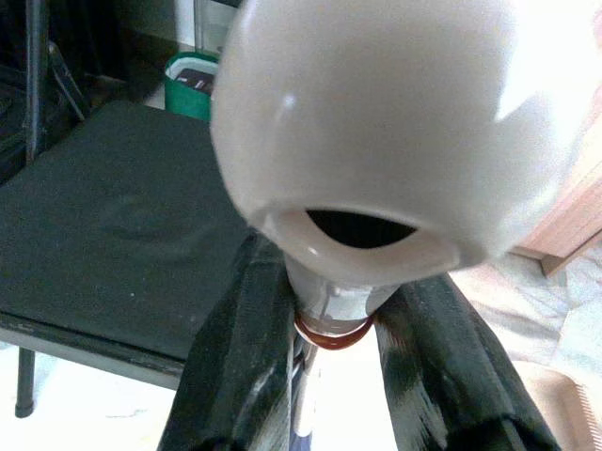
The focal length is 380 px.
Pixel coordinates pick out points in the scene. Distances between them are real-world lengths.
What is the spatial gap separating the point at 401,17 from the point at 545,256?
123.6cm

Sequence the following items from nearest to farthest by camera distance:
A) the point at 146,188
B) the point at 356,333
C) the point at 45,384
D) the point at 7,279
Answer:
the point at 356,333, the point at 7,279, the point at 146,188, the point at 45,384

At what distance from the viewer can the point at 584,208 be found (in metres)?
0.876

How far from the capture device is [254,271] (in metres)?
0.072

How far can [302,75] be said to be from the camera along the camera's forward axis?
0.054 meters

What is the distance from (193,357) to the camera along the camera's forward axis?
0.202 ft

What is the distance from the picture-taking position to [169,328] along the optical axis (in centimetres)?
36.6

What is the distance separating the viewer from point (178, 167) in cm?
51.3

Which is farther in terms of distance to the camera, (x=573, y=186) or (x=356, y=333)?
(x=573, y=186)

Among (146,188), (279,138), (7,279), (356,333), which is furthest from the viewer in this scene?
(146,188)

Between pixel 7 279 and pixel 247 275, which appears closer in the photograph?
pixel 247 275

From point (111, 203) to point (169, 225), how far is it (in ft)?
0.252

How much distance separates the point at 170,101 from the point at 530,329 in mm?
1039

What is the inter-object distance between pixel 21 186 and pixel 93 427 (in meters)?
0.443

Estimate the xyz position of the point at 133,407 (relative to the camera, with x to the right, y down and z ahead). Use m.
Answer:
(-0.306, 0.325, 0.682)

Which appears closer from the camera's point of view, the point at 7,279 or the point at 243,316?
the point at 243,316

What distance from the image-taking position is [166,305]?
0.380 m

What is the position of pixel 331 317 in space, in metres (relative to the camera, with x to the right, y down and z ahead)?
(0.005, 0.017, 0.073)

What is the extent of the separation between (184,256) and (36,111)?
28.6 centimetres

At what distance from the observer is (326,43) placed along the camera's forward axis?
0.052 meters

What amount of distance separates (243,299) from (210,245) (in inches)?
15.04

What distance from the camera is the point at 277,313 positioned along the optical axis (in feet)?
0.216

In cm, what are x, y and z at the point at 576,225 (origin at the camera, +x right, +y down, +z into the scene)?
(65.7, 0.0, 92.3)
